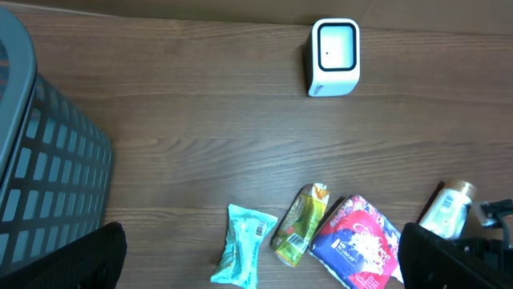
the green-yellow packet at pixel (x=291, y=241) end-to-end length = 136 mm
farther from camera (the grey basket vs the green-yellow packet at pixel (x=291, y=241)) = The green-yellow packet
